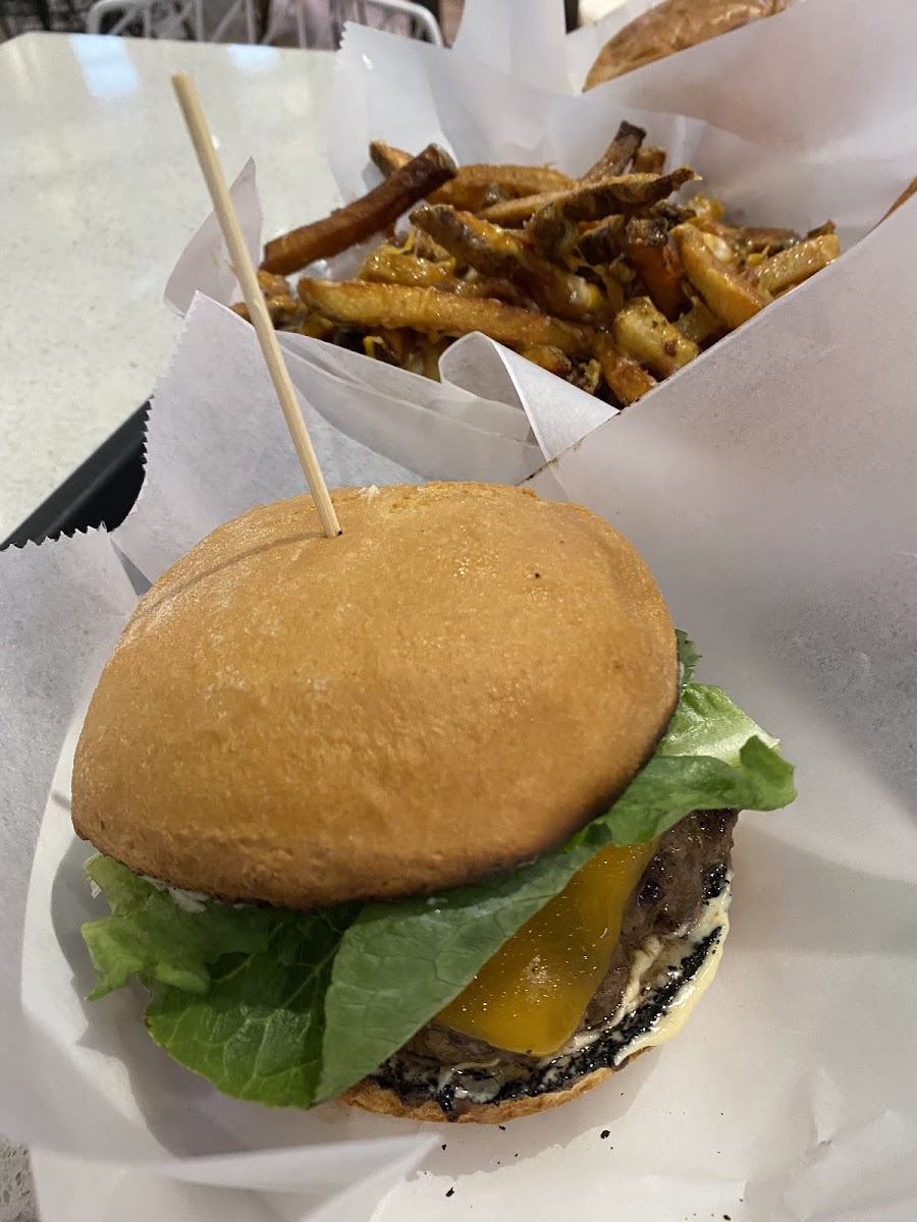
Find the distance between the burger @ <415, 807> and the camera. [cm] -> 21.9 centimeters
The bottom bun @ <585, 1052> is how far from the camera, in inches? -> 9.9 inches
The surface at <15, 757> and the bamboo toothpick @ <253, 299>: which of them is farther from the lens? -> the surface at <15, 757>
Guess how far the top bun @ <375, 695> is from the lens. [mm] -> 223 millimeters
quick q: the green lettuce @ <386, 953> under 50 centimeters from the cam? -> yes
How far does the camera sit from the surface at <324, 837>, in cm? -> 21.9 centimeters
